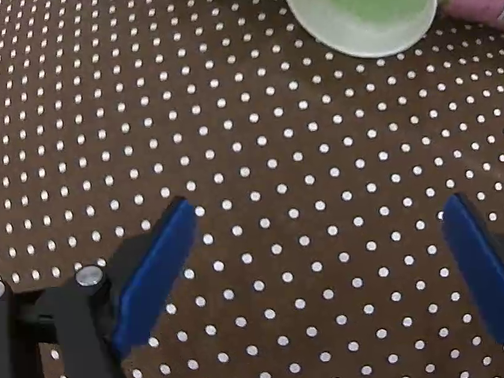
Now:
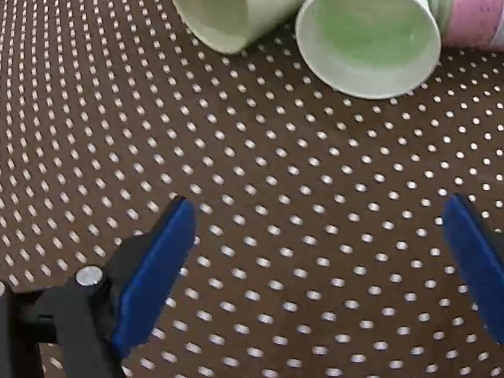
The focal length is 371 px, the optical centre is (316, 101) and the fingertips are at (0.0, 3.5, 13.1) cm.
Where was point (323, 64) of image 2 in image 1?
[308, 11]
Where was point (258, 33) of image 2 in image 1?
out of view
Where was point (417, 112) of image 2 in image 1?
[404, 78]
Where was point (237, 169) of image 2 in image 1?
[196, 111]
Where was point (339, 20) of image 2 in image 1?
out of view
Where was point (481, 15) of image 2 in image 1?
out of view
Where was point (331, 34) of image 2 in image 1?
out of view
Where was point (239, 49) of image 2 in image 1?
out of view
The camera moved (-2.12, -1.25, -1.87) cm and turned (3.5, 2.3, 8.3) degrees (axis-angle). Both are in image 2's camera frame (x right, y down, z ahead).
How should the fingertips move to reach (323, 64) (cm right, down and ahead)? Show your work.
Match in image 1: (308, 11)
Lens distortion: small
With the camera's turn undone = (308, 11) rotated by (-3.5, -2.3, -8.3) degrees = (282, 38)
Disparity in x = 282 - 323 = -41 px
Pixels from centre = 282 - 316 = -34 px
Depth = (focal length × move right - pixels from centre × move ahead) / disparity = (371 × (-2.12) - (-34) × (-1.87)) / (-41) = (-786.52 - 63.58) / (-41) = -850.1 / (-41) = 20.7 cm
Right of the camera = (x - centre x) × depth / focal length = (323 - 316) × 20.7 / 371 = 0.4 cm
Down from the camera = (y - centre y) × depth / focal length = (64 - 101) × 20.7 / 371 = -2.1 cm
Offset = (right, down, depth) - fingertips = (0.4, -2.1, 20.7) - (0.0, 3.5, 13.1) = (0.4, -5.6, 7.6) cm
If I closed now, would that point be between the fingertips? no
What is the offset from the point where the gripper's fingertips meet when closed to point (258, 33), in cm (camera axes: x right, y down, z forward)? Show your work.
Match in image 1: out of view, so can't triangulate
Estimated depth ≈ 19.9 cm
Right of the camera ≈ -3.2 cm
Down from the camera ≈ -3.8 cm
Offset = (right, down, depth) - fingertips = (-3.2, -3.8, 19.9) - (0.0, 3.5, 13.1) = (-3.2, -7.3, 6.8) cm
If I closed now, would that point be between the fingertips? no
